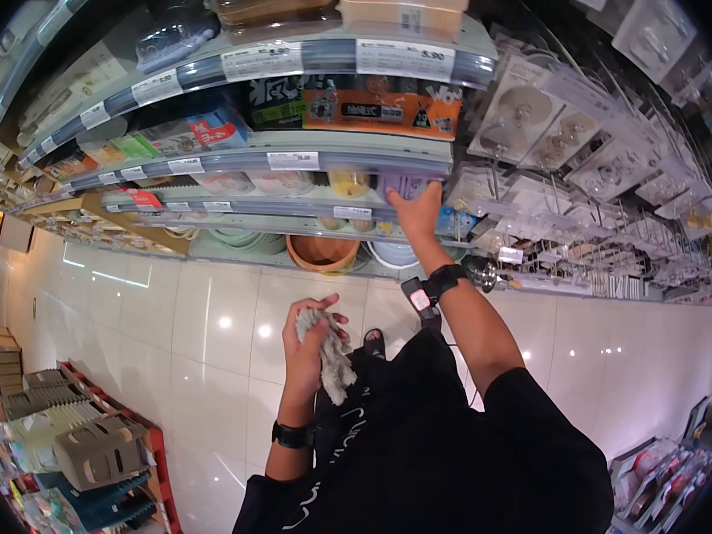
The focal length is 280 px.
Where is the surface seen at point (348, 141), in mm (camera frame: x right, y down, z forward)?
(-12, -209, 425)

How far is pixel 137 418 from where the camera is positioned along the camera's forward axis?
129.1 cm

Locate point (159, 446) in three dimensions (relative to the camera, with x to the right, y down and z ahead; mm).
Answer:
(-1331, 1233, 1202)

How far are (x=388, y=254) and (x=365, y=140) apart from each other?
0.67 m

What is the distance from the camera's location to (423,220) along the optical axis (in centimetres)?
42.2

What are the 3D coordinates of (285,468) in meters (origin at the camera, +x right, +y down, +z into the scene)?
(-0.100, 0.293, 0.310)

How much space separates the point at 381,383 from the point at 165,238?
47.81 inches

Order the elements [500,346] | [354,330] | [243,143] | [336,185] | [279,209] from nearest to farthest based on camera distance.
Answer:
[500,346]
[243,143]
[336,185]
[279,209]
[354,330]

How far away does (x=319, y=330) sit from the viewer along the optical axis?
1.096 ft

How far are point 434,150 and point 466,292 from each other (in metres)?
0.23

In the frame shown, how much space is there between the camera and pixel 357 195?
634mm

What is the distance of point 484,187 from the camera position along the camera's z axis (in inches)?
20.62

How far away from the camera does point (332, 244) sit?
1.34 metres

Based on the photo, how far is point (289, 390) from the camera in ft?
1.08

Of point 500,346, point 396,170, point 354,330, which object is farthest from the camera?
point 354,330

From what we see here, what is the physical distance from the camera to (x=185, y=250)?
1.30m

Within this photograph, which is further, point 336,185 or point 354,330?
point 354,330

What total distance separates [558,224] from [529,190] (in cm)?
16.5

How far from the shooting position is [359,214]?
0.64 meters

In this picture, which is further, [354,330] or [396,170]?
[354,330]

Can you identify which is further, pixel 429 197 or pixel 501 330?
pixel 429 197

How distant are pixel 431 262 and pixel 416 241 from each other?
0.04m

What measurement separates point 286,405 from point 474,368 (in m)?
0.26
